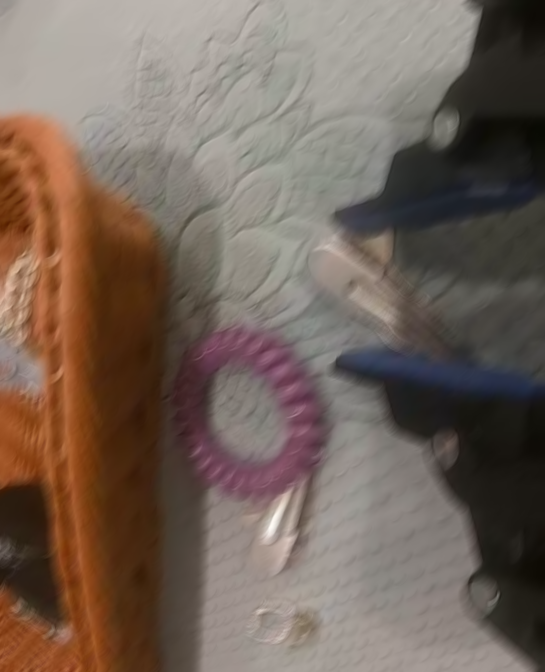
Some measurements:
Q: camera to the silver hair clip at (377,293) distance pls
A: 11.9cm
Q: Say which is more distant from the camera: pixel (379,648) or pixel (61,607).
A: Pixel (61,607)
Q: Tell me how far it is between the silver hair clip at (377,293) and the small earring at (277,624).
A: 12.9cm
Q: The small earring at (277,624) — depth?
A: 16.3cm
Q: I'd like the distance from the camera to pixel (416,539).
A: 12.8cm
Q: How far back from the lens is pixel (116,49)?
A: 17.0cm
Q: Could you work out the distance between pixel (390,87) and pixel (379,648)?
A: 17.3cm
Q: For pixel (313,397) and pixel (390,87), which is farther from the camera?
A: Pixel (313,397)
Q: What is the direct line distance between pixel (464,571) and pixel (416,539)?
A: 1.8cm
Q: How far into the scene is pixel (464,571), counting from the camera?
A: 12.1cm
